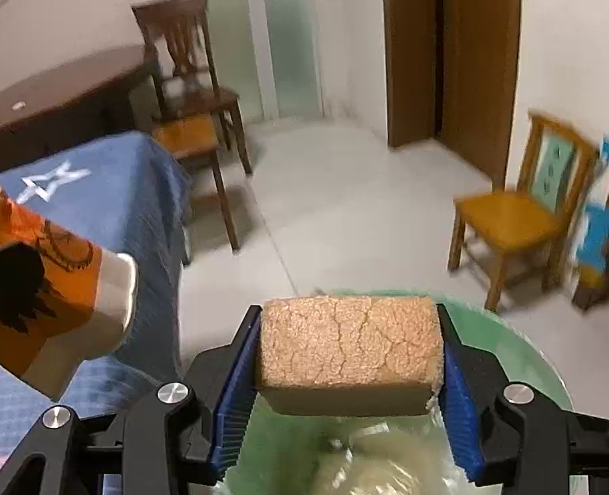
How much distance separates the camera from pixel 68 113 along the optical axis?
43.65 inches

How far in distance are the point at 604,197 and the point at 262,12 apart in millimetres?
2367

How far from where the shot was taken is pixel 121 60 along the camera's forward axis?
1.561m

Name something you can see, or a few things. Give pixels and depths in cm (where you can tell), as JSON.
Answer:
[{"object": "blue bed cover", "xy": [127, 182], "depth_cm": 57.7}, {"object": "green-lined bin", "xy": [514, 342]}]

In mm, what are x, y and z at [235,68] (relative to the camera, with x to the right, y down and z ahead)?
(-497, -1211, 2589)

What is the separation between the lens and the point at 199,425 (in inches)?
2.94

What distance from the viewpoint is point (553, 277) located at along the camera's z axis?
1.324 metres

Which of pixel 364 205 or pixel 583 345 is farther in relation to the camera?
pixel 364 205

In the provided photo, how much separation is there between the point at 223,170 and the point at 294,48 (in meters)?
1.047

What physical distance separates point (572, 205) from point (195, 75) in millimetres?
2249

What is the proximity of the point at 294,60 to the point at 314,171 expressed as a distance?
1.002m

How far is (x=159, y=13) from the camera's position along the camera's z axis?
2.047 metres

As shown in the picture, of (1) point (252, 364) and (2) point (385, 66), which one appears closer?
(1) point (252, 364)

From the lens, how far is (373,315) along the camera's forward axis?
0.347 feet

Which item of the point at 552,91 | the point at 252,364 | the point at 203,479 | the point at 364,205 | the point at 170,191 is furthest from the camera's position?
the point at 364,205

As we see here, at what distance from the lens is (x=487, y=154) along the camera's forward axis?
1959mm

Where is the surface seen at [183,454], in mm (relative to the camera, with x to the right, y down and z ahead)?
(-24, 39, 68)

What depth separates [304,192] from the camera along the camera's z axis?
2102 mm
